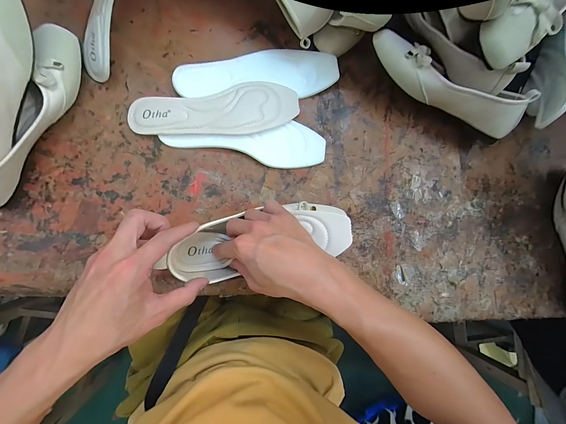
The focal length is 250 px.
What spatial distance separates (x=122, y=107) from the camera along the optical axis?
14.02 inches

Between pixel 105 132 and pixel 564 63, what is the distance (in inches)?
25.57

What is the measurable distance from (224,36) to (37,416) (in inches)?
19.12

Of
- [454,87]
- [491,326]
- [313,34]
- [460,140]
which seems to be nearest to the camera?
[454,87]

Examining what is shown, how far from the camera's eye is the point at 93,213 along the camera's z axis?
34.2cm

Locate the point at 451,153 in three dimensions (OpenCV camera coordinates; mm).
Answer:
(281, -98, 409)

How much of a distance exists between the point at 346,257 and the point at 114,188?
1.162 ft

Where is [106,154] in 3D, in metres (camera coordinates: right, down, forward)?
(-0.251, -0.082, 0.349)

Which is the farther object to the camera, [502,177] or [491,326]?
[491,326]

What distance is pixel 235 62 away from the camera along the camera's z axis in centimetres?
37.5

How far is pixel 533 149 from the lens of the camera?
43.5cm

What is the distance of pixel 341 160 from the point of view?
15.33 inches

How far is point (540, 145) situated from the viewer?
0.437 meters

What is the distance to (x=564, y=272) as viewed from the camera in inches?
16.36

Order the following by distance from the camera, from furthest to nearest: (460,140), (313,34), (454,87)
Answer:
(460,140)
(313,34)
(454,87)

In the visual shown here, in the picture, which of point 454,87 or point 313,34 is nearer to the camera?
point 454,87

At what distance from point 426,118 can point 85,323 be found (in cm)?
50.9

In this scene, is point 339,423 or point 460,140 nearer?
point 339,423

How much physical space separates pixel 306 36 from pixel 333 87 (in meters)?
0.081

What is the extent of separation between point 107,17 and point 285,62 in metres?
0.242

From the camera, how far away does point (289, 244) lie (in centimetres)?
25.7

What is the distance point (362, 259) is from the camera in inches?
15.00

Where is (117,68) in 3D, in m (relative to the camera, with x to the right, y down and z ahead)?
(-0.239, -0.207, 0.354)
